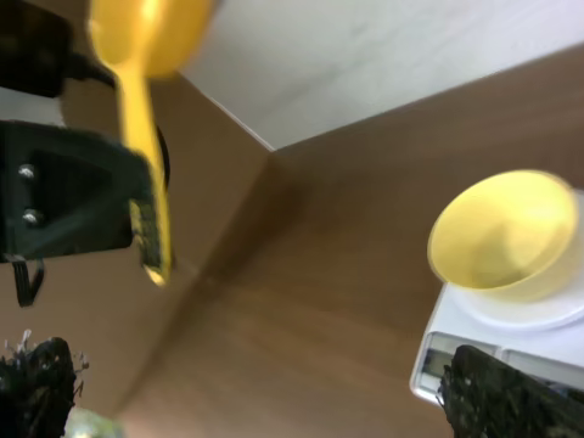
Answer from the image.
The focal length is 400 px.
Operator: Sorting detections by x descending, would the scale at 563,336 come before or after an object sitting exactly at the image centre?
Robot: Before.
Operator: Is there more horizontal room between the pale-yellow bowl at 504,241 and the left edge of the photo than between it and the right edge?
Robot: Yes.
Operator: After spinning the image half a turn, is the scale at 563,336 on the left-hand side?
Robot: Yes.
